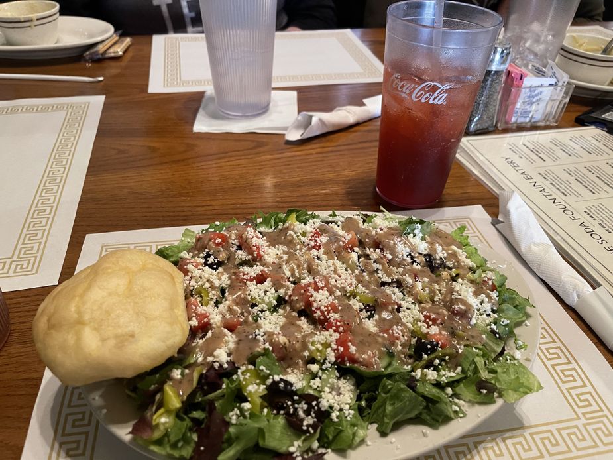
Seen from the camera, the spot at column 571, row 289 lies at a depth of 0.51 m.
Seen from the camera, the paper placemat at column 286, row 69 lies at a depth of 0.83 m.
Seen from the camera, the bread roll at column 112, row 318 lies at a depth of 0.40 m.
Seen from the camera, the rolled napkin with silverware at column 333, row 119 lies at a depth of 0.69 m.
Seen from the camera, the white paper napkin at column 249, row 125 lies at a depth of 0.71 m.
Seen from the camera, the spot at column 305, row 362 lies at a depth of 0.42 m.
